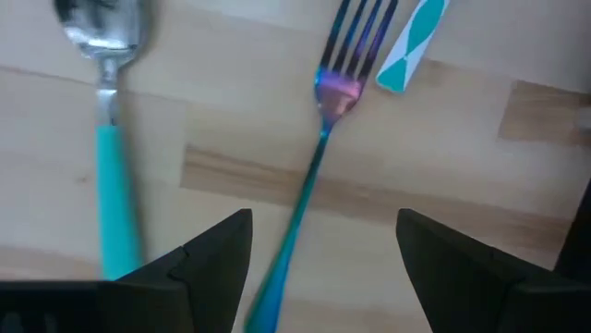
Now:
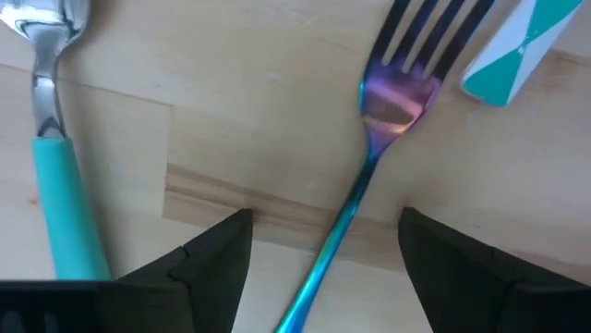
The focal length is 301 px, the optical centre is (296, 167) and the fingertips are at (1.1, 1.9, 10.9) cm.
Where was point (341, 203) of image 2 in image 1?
[306, 168]
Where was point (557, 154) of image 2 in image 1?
[443, 126]
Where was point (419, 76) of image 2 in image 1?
[351, 76]
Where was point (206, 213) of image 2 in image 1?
[212, 180]
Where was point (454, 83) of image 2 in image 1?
[373, 80]
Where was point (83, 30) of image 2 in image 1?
[136, 51]
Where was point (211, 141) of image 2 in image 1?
[216, 126]
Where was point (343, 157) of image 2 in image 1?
[305, 133]
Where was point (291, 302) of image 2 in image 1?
[273, 261]
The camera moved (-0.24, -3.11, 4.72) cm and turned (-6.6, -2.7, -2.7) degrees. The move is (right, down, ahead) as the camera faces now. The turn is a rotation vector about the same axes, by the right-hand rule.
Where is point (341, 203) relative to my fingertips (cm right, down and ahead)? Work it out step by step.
Same point in image 1: (306, 168)
Lens distortion: small
Corrected for the turn = (306, 168) rotated by (6.6, 2.7, 2.7) degrees = (321, 134)
Disparity in y = 134 - 203 = -69 px
Pixels from centre = 134 - 167 = -33 px
Depth = (focal length × move down - pixels from centre × move ahead) / disparity = (301 × (-3.11) - (-33) × 4.72) / (-69) = (-936.11 - (-155.76)) / (-69) = -780.35 / (-69) = 11.3 cm
Right of the camera = (x - centre x) × depth / focal length = (341 - 296) × 11.3 / 301 = 1.7 cm
Down from the camera = (y - centre y) × depth / focal length = (203 - 167) × 11.3 / 301 = 1.4 cm
From the fingertips = (right, down, depth) - fingertips = (1.7, 1.4, 11.3) - (1.1, 1.9, 10.9) = (0.6, -0.5, 0.4) cm
Would the fingertips close on that exact spot? maybe
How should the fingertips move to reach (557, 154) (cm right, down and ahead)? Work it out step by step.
Same point in image 1: (443, 126)
Lens distortion: small
Corrected for the turn = (443, 126) rotated by (6.6, 2.7, 2.7) degrees = (467, 96)
Disparity in x = 467 - 557 = -90 px
Pixels from centre = 467 - 296 = 171 px
Depth = (focal length × move right - pixels from centre × move ahead) / disparity = (301 × (-0.24) - 171 × 4.72) / (-90) = (-72.24 - 807.12) / (-90) = -879.36 / (-90) = 9.8 cm
Right of the camera ≈ 8.6 cm
Down from the camera ≈ -0.5 cm
From the fingertips = (right, down, depth) - fingertips = (8.6, -0.5, 9.8) - (1.1, 1.9, 10.9) = (7.5, -2.4, -1.1) cm
Would the fingertips close on that exact spot? no
